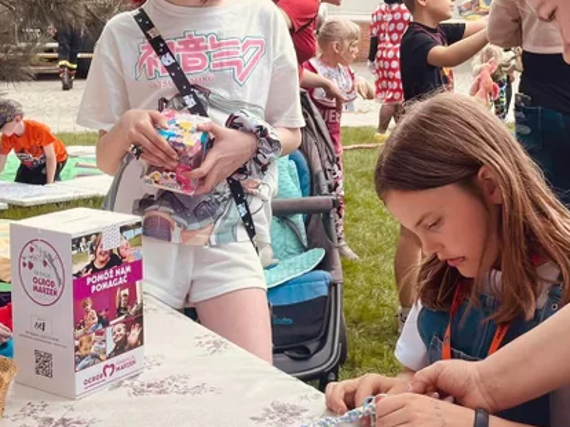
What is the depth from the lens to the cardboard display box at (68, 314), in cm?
125.2
